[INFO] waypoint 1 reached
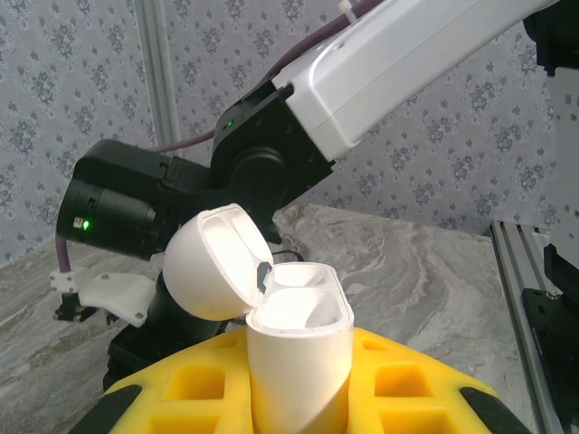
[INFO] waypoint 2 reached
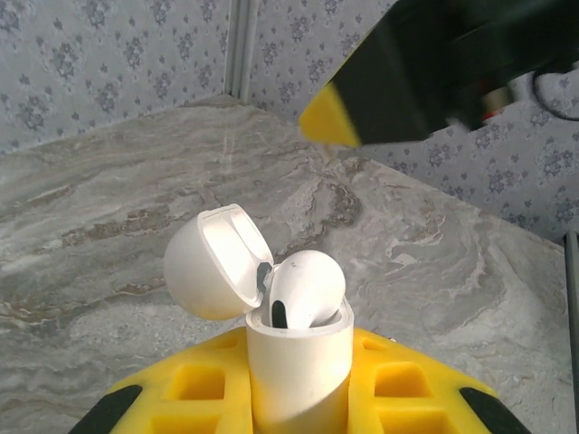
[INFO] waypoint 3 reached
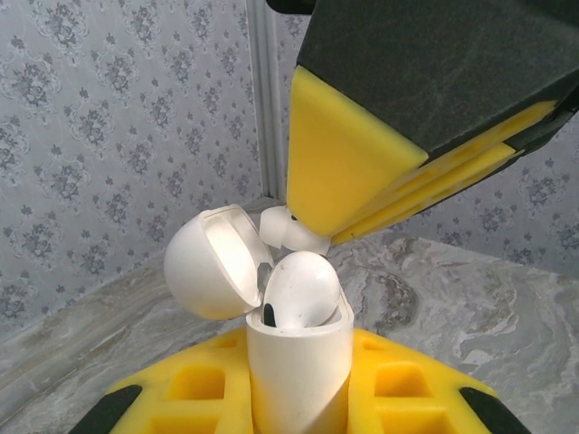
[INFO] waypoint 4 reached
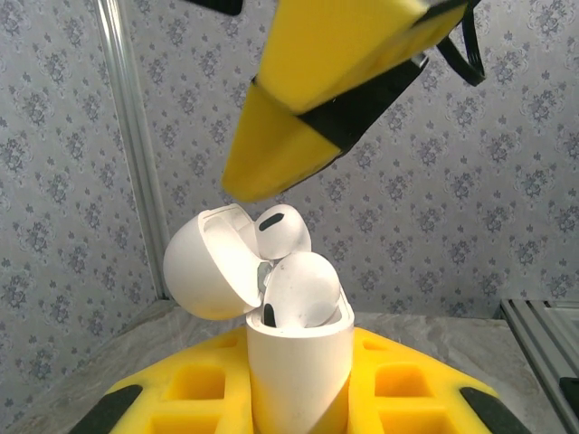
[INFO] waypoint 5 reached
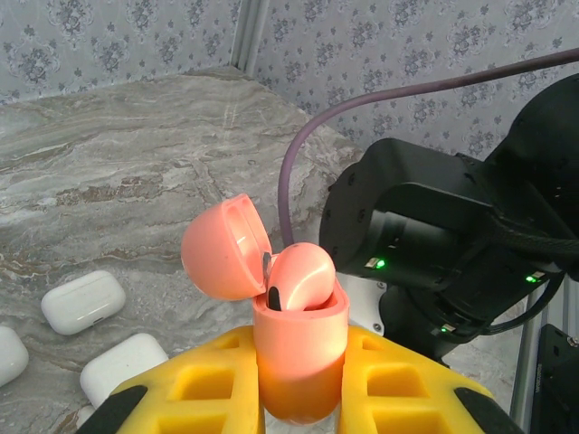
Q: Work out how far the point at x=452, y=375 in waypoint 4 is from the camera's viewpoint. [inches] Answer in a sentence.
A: The point at x=452, y=375 in waypoint 4 sits 2.5 in from the camera.
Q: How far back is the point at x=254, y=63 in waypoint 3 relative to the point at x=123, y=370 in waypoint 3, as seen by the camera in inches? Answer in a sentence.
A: How much farther the point at x=254, y=63 in waypoint 3 is than the point at x=123, y=370 in waypoint 3 from the camera: 13.2 in.
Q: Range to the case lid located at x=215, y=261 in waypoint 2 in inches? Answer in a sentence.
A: The z-distance from the camera to the case lid located at x=215, y=261 in waypoint 2 is 2.4 in.
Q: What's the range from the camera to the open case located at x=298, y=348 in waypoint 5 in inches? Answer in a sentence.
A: Relative to the camera, the open case located at x=298, y=348 in waypoint 5 sits at a depth of 2.7 in.
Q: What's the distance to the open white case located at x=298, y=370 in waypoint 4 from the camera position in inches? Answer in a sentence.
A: The open white case located at x=298, y=370 in waypoint 4 has a depth from the camera of 2.4 in.
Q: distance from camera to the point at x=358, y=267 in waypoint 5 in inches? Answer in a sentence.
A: From the lens, the point at x=358, y=267 in waypoint 5 is about 6.6 in away.
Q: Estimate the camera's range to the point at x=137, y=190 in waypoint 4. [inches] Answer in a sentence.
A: The camera sees the point at x=137, y=190 in waypoint 4 at a depth of 30.6 in.
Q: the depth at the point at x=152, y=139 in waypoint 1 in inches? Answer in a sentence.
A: The point at x=152, y=139 in waypoint 1 is at a depth of 32.3 in.
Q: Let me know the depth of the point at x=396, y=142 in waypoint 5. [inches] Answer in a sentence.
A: The point at x=396, y=142 in waypoint 5 lies at roughly 6.6 in from the camera.
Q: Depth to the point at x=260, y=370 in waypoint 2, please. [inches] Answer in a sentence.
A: From where the picture was taken, the point at x=260, y=370 in waypoint 2 is about 2.5 in away.
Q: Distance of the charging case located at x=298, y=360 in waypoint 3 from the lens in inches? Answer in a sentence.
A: The distance between the camera and the charging case located at x=298, y=360 in waypoint 3 comes out to 2.4 in.
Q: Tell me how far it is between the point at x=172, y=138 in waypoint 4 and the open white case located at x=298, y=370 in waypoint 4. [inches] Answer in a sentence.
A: The vector from the point at x=172, y=138 in waypoint 4 to the open white case located at x=298, y=370 in waypoint 4 has a length of 30.1 in.
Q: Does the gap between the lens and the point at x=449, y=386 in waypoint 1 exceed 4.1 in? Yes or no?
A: no
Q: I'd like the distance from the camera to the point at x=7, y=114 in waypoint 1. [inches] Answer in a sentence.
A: The distance between the lens and the point at x=7, y=114 in waypoint 1 is 20.5 in.
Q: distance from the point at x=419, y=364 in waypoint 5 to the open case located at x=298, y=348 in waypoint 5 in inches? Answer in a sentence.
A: The Euclidean distance from the point at x=419, y=364 in waypoint 5 to the open case located at x=298, y=348 in waypoint 5 measures 1.0 in.
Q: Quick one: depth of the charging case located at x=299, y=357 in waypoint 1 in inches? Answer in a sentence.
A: The charging case located at x=299, y=357 in waypoint 1 is at a depth of 2.4 in.
